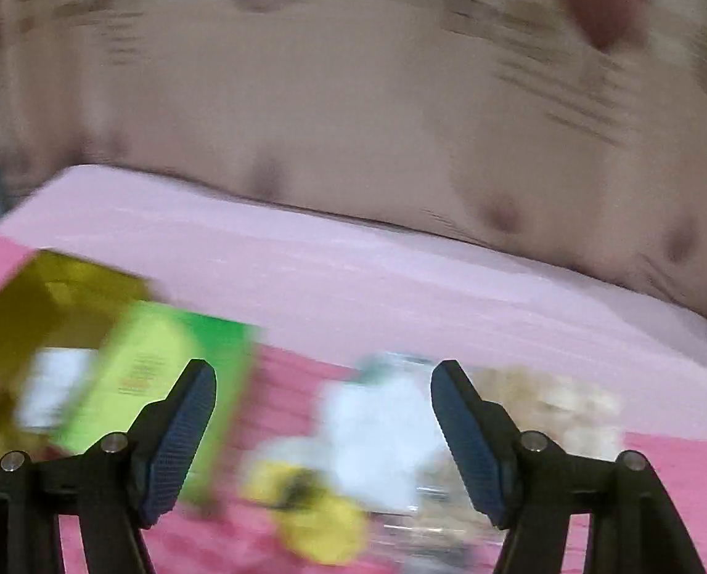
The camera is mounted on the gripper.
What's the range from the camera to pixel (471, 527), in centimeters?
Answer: 18.6 centimeters
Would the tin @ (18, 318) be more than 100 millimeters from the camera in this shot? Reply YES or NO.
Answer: YES
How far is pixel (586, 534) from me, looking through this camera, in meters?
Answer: 0.198 meters
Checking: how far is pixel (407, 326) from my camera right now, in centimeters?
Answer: 33.8 centimeters
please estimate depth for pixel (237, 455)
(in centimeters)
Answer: 23.5 centimeters
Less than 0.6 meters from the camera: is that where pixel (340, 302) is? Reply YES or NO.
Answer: YES
